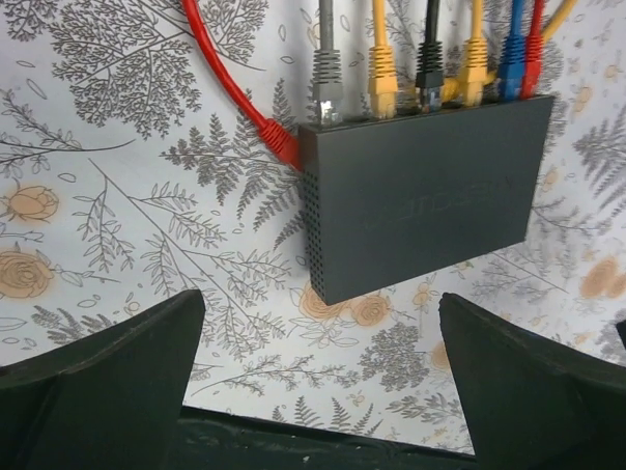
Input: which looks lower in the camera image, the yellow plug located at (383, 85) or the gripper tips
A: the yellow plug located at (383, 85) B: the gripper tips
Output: B
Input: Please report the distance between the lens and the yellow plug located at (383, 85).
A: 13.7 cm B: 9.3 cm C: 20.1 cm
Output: C
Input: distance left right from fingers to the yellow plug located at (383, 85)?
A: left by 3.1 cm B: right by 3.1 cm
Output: B
